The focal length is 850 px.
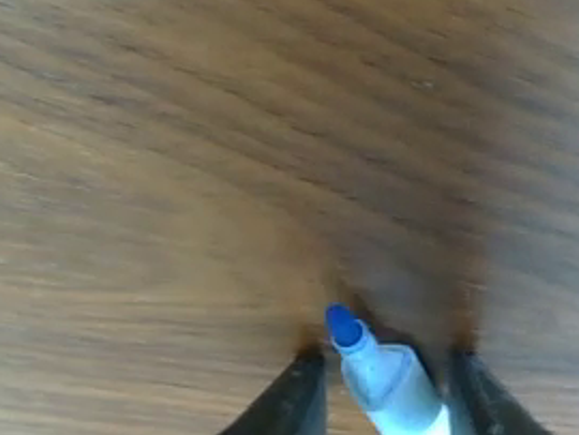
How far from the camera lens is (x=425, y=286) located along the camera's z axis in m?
0.125

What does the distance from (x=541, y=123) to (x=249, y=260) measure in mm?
46

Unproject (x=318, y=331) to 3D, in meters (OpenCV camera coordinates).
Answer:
(0.005, 0.019, 0.138)

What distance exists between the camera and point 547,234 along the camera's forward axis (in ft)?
0.372

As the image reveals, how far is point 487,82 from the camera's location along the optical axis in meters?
0.092

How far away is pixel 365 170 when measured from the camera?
4.14 inches

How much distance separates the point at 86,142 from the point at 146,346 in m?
0.050

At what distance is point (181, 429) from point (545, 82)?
111mm

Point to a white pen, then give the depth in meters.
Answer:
(399,391), 0.138 meters

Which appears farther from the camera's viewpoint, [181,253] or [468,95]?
[181,253]

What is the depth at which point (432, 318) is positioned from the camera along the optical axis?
13.3 cm

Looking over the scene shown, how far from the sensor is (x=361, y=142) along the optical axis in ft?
0.332

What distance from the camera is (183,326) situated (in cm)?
13.8

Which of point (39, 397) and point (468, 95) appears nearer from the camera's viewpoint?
point (468, 95)

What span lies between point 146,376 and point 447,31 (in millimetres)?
92

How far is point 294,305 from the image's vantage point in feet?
0.431

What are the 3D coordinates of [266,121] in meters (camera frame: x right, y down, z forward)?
(-0.002, -0.011, 0.099)
